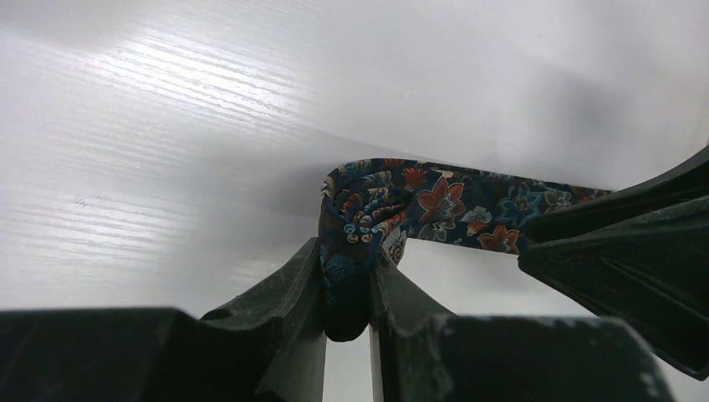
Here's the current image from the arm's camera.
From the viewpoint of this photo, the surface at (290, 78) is 19.4cm away.
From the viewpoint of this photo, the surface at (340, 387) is 24.0cm away.
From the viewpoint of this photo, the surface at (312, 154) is 20.6cm away.
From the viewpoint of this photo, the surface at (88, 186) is 16.9cm away.
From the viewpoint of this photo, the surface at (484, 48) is 23.5cm away.
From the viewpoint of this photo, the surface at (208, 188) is 18.9cm away.
